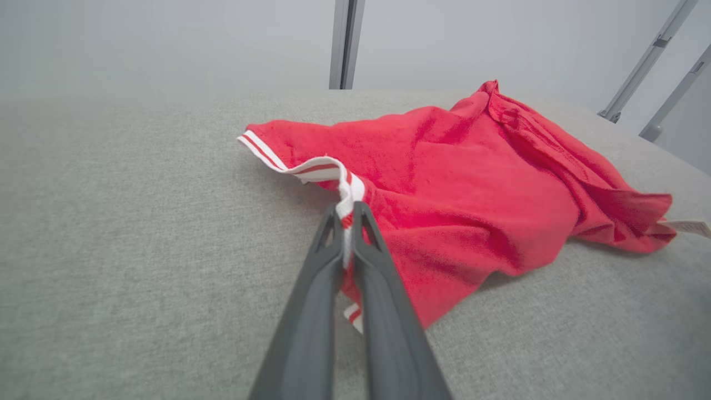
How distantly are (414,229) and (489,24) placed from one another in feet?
2.490

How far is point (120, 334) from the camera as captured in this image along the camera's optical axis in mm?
122

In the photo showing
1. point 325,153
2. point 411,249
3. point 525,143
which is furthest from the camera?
point 525,143

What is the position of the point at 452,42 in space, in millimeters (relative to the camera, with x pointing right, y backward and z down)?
(247, -679, -378)

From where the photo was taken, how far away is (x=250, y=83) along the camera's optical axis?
61.4 centimetres

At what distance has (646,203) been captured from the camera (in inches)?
7.02

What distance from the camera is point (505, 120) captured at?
10.93 inches

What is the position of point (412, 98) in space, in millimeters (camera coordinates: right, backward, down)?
(83, -389, -134)

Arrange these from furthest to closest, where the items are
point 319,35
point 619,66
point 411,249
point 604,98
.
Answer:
point 604,98
point 619,66
point 319,35
point 411,249

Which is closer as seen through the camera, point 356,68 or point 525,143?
point 525,143

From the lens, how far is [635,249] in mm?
196

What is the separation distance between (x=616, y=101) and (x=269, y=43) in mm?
1188

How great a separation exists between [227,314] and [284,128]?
0.402 ft

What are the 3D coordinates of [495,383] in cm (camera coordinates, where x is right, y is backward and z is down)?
(6.9, -13.2, 9.5)

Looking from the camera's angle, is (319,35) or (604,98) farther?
(604,98)

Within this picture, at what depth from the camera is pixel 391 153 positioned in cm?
19.4

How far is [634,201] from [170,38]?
72.2 cm

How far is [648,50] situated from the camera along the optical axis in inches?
33.26

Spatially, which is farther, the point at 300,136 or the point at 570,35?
the point at 570,35

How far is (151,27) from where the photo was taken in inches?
19.68

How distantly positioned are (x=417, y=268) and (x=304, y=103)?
26.4 centimetres

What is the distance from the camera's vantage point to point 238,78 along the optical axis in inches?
23.65
